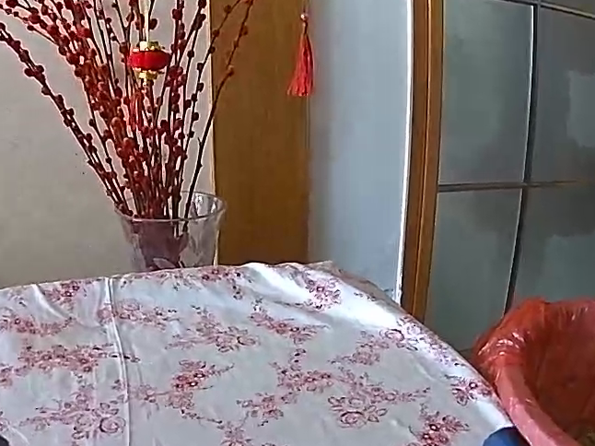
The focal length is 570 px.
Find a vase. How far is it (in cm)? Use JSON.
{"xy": [179, 242], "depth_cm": 65.8}
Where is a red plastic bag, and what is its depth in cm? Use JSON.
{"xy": [583, 368], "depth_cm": 46.3}
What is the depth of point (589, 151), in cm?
144.1
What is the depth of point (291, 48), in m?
0.866
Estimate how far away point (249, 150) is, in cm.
91.8
